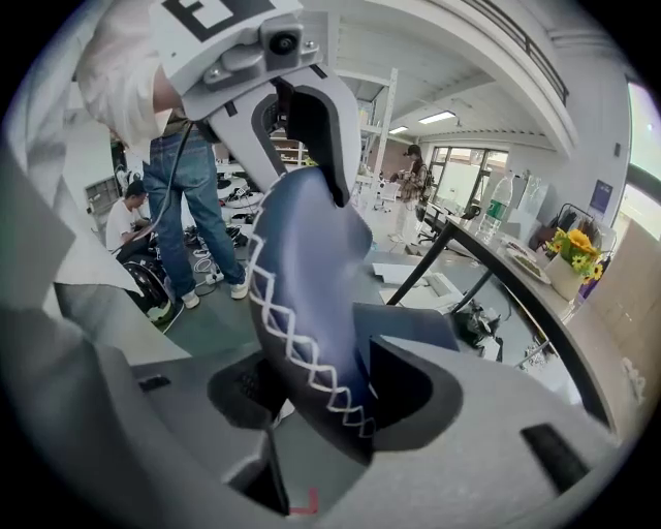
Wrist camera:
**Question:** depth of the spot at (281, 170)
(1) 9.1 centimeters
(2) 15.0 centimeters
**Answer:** (1) 9.1 centimeters

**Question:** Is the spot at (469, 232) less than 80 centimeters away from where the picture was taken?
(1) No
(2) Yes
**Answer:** (2) Yes

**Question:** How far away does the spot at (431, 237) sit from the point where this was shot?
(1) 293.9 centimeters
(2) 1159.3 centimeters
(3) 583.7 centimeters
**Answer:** (1) 293.9 centimeters

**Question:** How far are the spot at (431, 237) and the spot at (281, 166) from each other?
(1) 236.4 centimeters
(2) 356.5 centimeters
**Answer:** (2) 356.5 centimeters

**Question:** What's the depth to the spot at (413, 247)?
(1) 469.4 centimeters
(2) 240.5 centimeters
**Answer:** (2) 240.5 centimeters

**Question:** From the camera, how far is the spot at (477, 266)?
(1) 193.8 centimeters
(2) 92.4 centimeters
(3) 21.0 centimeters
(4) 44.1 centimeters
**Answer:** (1) 193.8 centimeters

